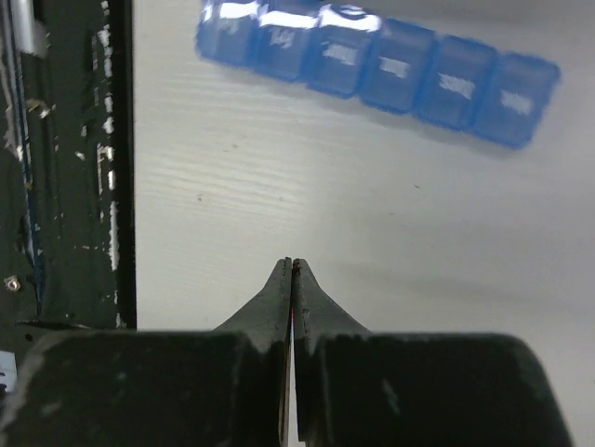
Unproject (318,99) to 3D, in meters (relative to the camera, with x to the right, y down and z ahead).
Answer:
(0.012, -0.069, 0.200)

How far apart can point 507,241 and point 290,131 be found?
0.452 ft

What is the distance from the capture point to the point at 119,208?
0.770ft

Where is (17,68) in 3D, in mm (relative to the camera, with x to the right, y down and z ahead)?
(-169, -94, 217)

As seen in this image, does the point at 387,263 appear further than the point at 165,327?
No

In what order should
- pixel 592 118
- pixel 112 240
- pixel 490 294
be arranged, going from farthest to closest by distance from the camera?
pixel 112 240, pixel 490 294, pixel 592 118

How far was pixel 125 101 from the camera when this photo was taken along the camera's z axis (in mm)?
216

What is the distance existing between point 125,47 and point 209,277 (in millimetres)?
147

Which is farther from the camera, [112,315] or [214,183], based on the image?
[112,315]

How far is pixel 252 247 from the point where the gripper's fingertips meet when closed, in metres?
0.083

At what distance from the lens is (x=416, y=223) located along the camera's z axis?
209mm

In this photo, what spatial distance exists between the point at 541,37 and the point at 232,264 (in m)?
0.207

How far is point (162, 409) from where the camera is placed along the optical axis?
30 mm

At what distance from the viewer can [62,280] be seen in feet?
0.829

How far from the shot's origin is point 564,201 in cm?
19.4

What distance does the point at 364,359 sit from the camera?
3.3 centimetres

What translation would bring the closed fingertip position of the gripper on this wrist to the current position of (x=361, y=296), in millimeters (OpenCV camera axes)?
(42, 28, 77)

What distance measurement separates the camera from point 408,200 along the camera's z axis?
0.678 feet

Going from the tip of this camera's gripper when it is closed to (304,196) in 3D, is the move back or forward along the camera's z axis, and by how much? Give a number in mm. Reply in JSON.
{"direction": "forward", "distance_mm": 66}

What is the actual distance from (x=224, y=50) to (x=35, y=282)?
0.208 meters

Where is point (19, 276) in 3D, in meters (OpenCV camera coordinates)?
(-0.195, 0.036, 0.253)

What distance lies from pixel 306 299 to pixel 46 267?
0.234m

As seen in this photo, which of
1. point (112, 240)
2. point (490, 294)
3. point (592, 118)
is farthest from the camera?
point (112, 240)

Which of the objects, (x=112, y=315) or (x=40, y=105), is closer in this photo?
(x=40, y=105)

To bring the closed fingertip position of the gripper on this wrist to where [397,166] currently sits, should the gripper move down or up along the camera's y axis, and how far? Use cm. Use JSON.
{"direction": "up", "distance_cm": 4.9}

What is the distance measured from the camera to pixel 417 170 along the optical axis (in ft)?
0.661

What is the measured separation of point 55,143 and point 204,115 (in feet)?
0.335
